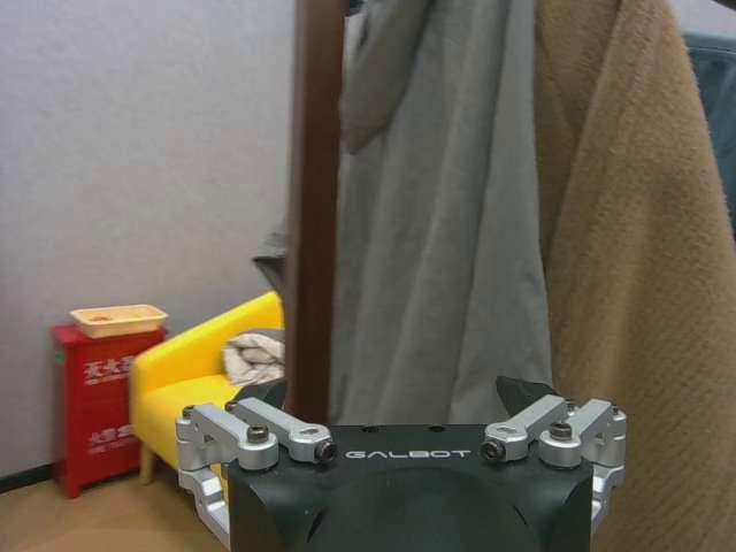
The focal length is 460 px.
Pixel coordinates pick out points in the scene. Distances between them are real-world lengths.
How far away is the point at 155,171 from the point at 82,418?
0.82 meters

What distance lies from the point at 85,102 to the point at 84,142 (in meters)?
0.12

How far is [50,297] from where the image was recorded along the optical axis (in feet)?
4.49

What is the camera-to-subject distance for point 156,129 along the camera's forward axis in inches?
60.26

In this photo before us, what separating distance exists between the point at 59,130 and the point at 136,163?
225 mm

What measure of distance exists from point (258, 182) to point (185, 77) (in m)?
0.44

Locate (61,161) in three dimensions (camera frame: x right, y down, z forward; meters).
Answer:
(-0.944, -0.371, 1.375)

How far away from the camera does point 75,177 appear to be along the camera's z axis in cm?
140.4

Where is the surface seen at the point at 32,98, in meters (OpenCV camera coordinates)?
(-0.981, -0.537, 1.309)

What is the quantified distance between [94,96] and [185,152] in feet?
1.02

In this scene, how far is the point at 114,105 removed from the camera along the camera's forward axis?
1437 millimetres

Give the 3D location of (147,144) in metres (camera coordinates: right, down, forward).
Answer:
(-0.750, -0.467, 1.520)

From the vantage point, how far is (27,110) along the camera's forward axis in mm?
1305

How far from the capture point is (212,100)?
5.341 feet

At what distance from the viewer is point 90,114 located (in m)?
1.40

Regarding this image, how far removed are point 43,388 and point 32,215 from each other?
536mm

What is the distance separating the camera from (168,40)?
4.919ft

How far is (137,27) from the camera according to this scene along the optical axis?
143.0 centimetres
